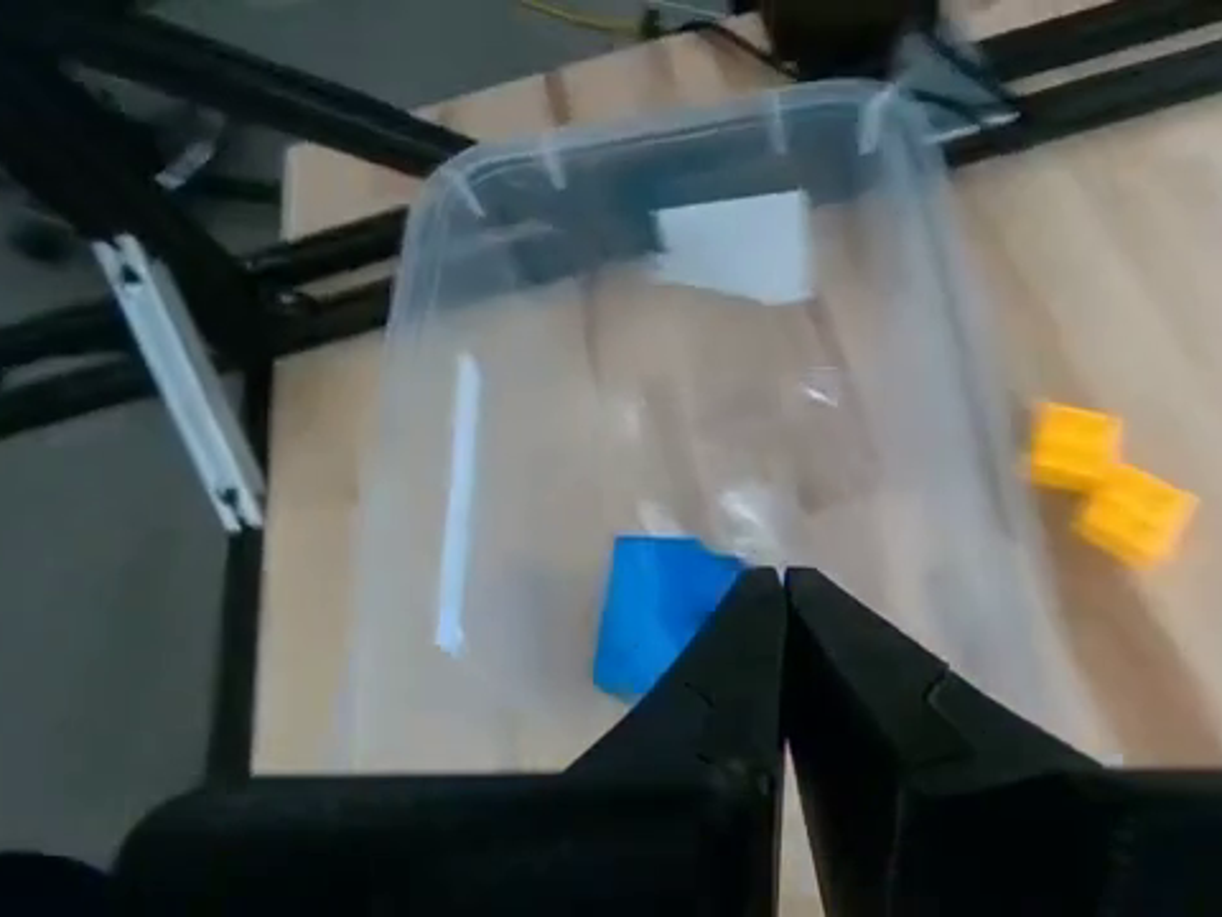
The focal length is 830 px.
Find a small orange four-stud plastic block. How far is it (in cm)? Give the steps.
Position in the image: (1078, 434)
Edges: (1034, 442), (1117, 455)
Apparent size = √((1117 - 1034)² + (455 - 442)²) = 84 px
Real size ≈ 3.4 cm
Depth = focal length × real size / apparent size = 830 × 3.4 / 84 = 33.6 cm
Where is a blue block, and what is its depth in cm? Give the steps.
Position in the image: (675, 576)
Edges: (593, 673), (692, 537)
Apparent size = √((692 - 593)² + (673 - 537)²) = 168 px
Real size ≈ 6.9 cm
Depth = focal length × real size / apparent size = 830 × 6.9 / 168 = 34.1 cm
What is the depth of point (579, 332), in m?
0.46
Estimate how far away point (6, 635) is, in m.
1.23
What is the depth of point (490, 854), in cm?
3.6
